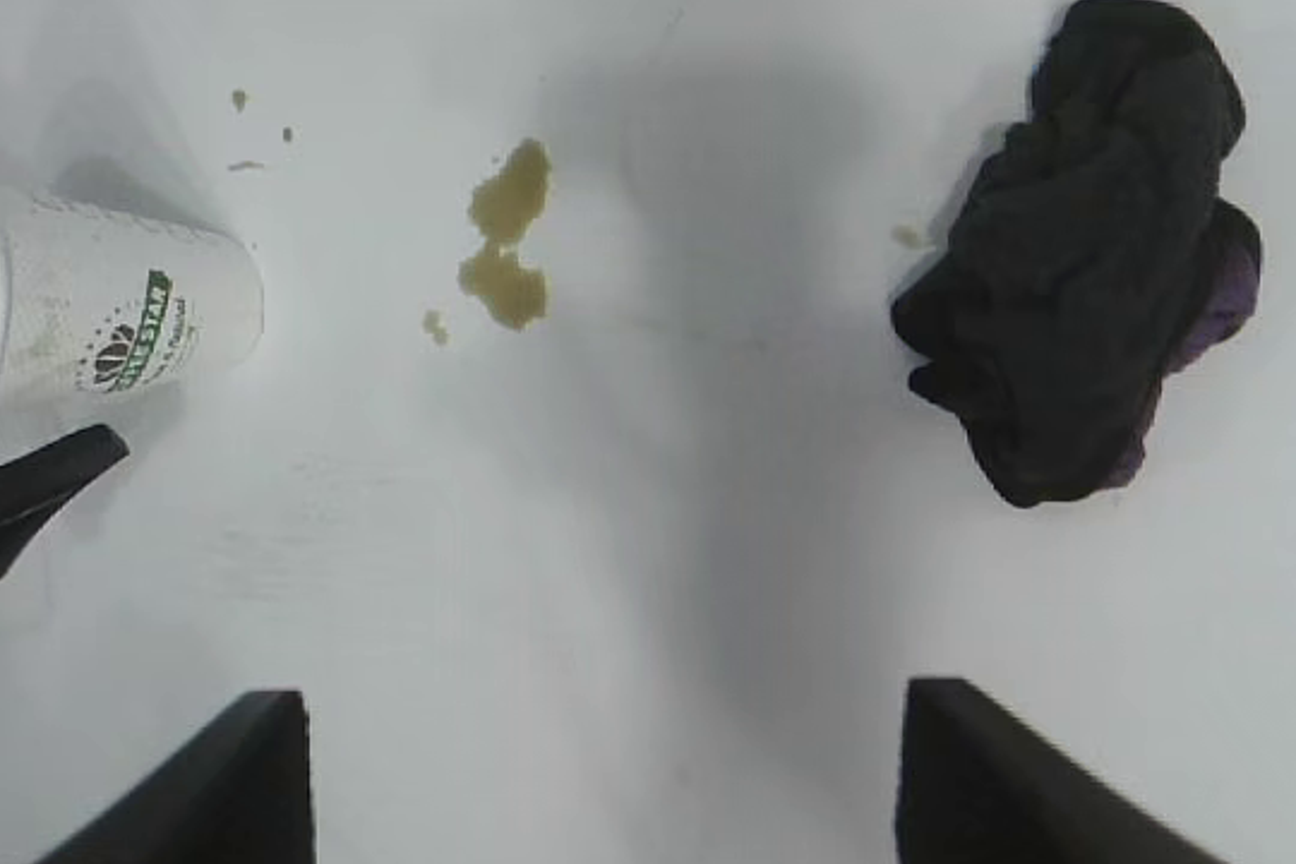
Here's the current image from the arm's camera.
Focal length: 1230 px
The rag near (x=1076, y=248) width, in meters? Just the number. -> 0.066
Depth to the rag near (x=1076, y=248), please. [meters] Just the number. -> 0.271
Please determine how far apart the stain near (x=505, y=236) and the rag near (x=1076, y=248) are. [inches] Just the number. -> 7.8
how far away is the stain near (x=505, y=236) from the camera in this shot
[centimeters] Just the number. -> 41.3
